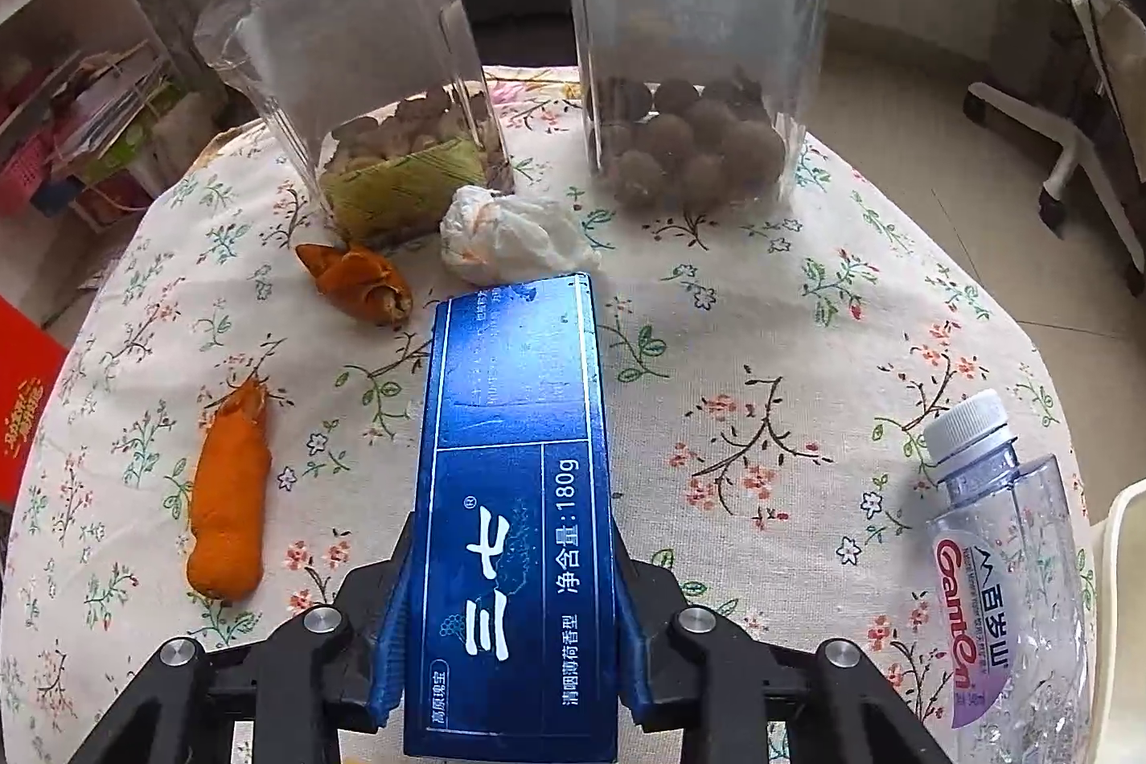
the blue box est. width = 0.04 meters.
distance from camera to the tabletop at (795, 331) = 0.16 meters.
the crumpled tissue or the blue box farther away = The crumpled tissue.
